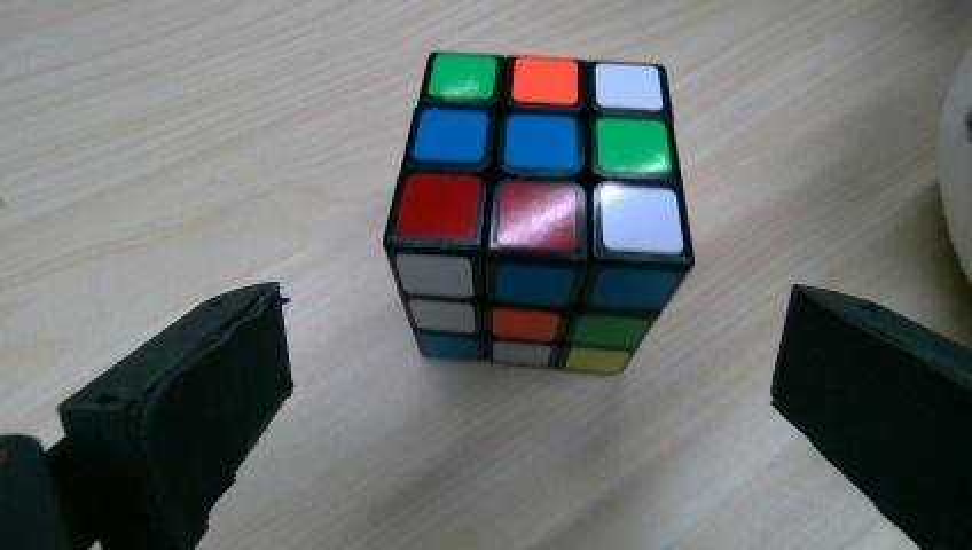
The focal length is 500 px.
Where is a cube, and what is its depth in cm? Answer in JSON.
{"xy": [537, 237], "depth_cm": 9.1}
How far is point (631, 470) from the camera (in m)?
0.12
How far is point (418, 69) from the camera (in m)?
0.20
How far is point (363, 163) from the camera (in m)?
0.18
